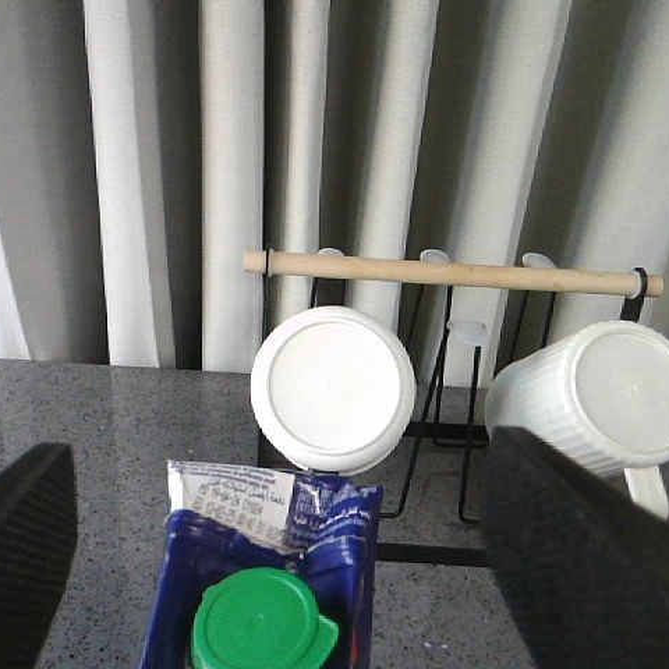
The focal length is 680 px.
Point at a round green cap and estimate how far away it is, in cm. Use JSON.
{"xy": [265, 625], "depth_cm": 17.2}
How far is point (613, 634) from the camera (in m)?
0.07
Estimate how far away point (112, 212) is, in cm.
54.5
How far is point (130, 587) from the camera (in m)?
0.42
